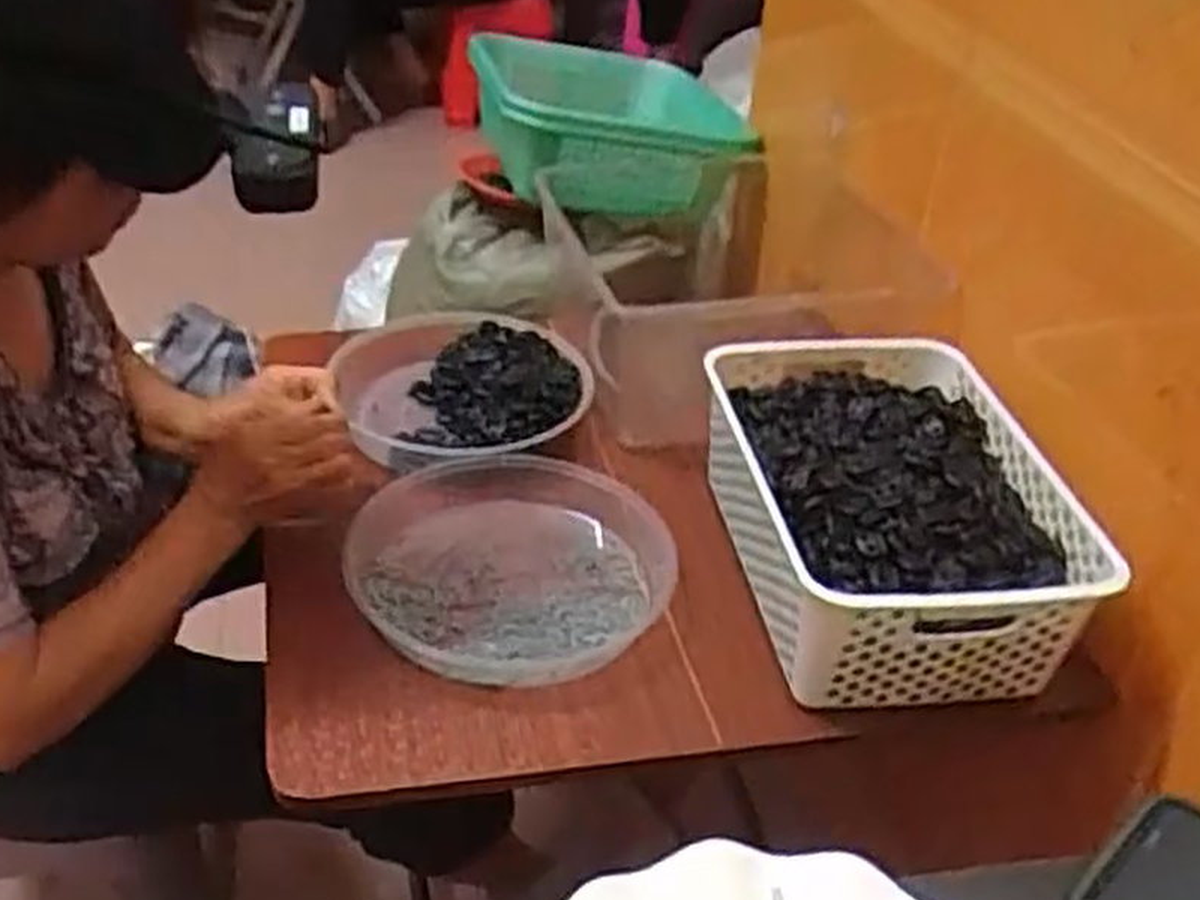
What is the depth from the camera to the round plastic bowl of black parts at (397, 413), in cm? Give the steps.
Edge pixels: (338, 405), (585, 362)
Real span across the view ≈ 22.4 cm
Span in pixels = √((585 - 338)² + (405 - 362)²) = 251 px
Focal length ≈ 1180 px
Depth = focal length × real span / span in pixels = 1180 × 22.4 / 251 = 105.3 cm
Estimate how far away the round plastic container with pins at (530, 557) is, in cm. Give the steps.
Edge pixels: (341, 571), (678, 571)
Real span across the view ≈ 24.9 cm
Span in pixels = 678 - 341 = 337 px
Depth = focal length × real span / span in pixels = 1180 × 24.9 / 337 = 87.2 cm
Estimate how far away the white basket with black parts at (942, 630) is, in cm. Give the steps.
Edge pixels: (730, 543), (1116, 546)
Real span across the view ≈ 28.1 cm
Span in pixels = √((1116 - 730)² + (546 - 543)²) = 386 px
Depth = focal length × real span / span in pixels = 1180 × 28.1 / 386 = 85.9 cm
